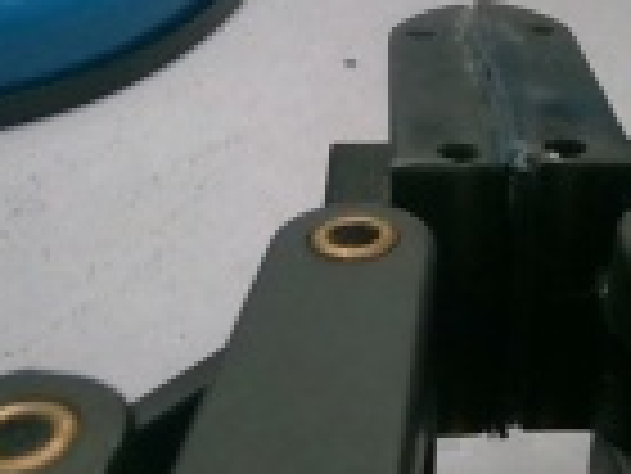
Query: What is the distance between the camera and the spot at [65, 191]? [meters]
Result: The spot at [65, 191] sits about 0.161 m away.
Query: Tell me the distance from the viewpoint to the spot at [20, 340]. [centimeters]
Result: Approximately 14.4 cm.
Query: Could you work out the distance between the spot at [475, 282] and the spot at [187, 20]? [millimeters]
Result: Looks like 112 mm.
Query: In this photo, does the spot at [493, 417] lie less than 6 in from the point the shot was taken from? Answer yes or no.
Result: Yes.
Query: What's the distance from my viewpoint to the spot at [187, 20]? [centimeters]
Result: It's roughly 18.2 cm from the lens.
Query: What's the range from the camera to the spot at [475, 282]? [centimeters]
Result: Roughly 8.6 cm.
